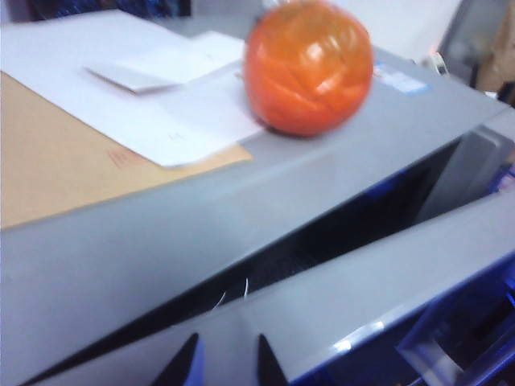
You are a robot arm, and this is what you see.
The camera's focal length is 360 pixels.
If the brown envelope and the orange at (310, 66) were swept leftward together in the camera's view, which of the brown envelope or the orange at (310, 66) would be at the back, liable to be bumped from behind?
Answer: The orange
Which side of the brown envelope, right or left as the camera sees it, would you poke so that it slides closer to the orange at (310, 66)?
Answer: Left
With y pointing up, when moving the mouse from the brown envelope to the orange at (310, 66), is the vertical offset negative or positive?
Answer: Positive
